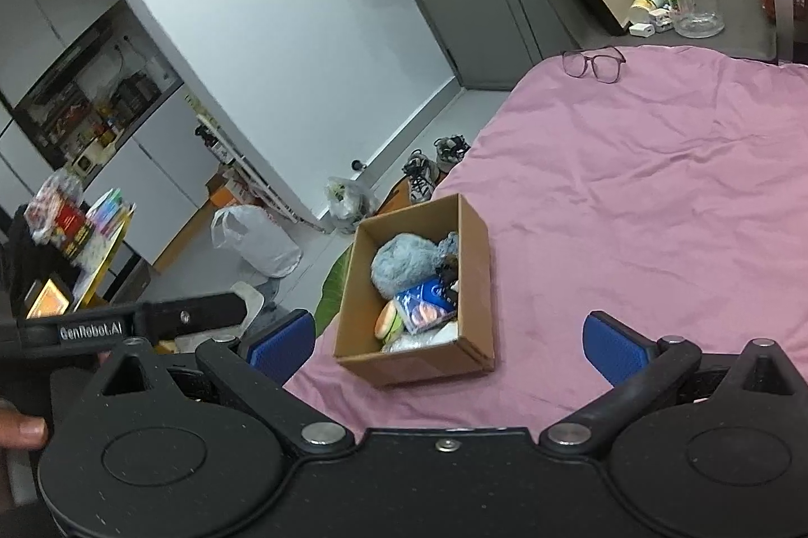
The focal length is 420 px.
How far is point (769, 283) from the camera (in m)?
0.32
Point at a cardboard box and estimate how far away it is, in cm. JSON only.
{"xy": [470, 355], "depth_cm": 39.8}
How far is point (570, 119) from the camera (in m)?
0.64
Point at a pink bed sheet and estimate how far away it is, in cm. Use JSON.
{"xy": [704, 198], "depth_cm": 43.3}
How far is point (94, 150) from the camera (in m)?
1.77
